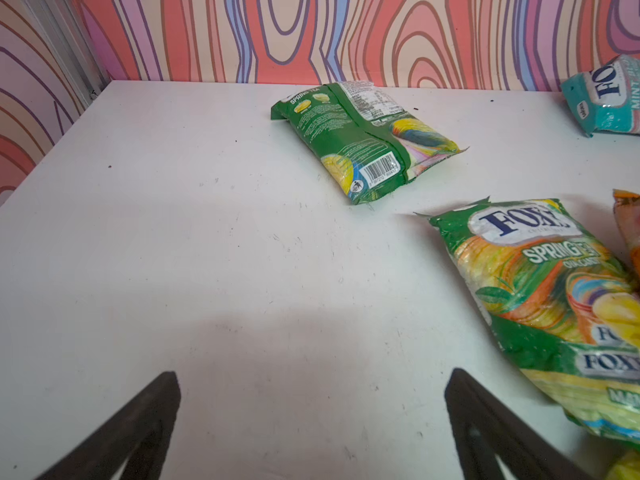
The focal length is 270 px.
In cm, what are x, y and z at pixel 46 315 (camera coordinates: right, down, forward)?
(-17.4, 4.5, 16.3)

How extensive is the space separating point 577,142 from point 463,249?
262 mm

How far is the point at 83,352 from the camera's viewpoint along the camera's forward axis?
153 millimetres

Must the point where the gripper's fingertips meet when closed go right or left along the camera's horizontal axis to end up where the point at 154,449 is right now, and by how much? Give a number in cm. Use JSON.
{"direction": "left", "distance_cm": 4.7}

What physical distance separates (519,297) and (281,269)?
14.6 cm

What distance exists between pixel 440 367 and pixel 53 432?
20.9cm

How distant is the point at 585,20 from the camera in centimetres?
36.6

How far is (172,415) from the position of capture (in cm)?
9.3

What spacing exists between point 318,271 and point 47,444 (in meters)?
0.167

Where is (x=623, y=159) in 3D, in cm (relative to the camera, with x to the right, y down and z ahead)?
(32.3, -8.0, 30.1)

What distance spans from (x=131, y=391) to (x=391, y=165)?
23.5 centimetres

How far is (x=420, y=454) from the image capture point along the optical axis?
0.139m

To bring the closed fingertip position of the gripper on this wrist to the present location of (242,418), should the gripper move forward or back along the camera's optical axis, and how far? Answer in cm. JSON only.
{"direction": "forward", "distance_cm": 4.6}

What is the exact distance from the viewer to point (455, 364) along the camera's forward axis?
165 mm

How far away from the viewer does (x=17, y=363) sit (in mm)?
147

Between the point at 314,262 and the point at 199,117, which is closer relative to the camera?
the point at 314,262

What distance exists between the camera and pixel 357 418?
0.476 feet

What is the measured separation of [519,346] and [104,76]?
53.5cm

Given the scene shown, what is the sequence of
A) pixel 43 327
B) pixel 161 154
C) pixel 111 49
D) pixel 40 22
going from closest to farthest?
1. pixel 43 327
2. pixel 161 154
3. pixel 40 22
4. pixel 111 49

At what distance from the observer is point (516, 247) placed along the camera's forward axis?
0.570 feet

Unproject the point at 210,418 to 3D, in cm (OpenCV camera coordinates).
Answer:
(-5.8, 8.7, 14.0)

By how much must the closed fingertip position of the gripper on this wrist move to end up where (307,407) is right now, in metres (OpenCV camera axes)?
(-0.002, 0.035, 0.051)

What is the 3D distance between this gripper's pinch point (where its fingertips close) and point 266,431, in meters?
0.065

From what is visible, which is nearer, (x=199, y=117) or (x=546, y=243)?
(x=546, y=243)

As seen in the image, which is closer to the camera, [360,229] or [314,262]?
[314,262]

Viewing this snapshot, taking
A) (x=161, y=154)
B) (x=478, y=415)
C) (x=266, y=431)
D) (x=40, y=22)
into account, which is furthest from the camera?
(x=40, y=22)

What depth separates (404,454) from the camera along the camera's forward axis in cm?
13.8
